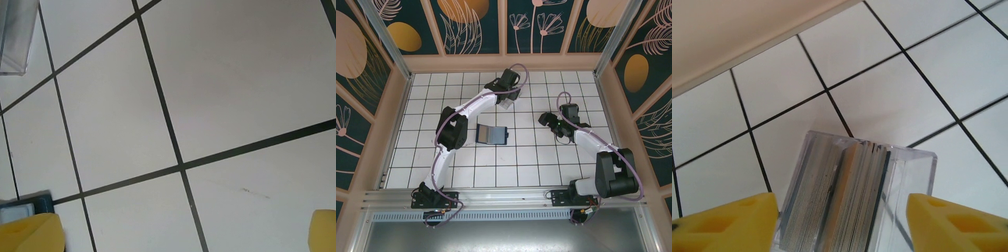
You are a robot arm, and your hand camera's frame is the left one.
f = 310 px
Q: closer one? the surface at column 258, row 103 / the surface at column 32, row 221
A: the surface at column 32, row 221
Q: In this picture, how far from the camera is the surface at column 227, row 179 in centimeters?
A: about 16.4 cm
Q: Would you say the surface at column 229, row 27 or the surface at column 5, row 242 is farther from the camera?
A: the surface at column 229, row 27
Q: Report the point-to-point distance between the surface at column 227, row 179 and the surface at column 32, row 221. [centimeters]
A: about 10.4 cm
